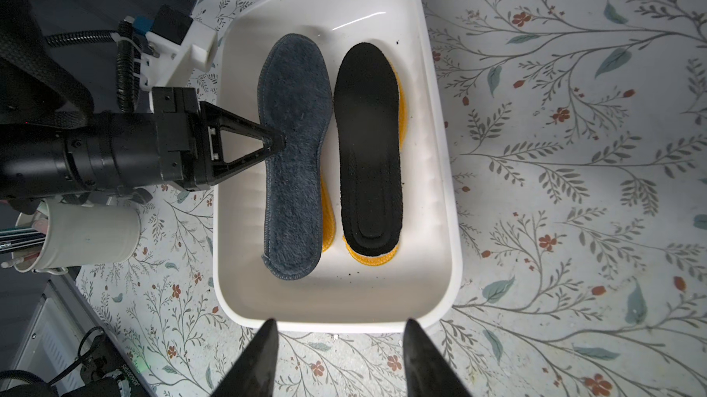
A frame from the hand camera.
how far do I still have to push forward to be even with the white storage box at <358, 2>
No need to be exact.
=> The fingertips would draw even with the white storage box at <358, 2> after a forward move of 29 centimeters.
The white storage box at <358, 2>, relative to the gripper: left side or right side?
=> To reach the white storage box at <358, 2>, the hand has to go right.
What depth would a depth sensor at the camera report for the black insole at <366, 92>? No need to be exact.
=> Measured from the camera, the black insole is 30 centimeters away.
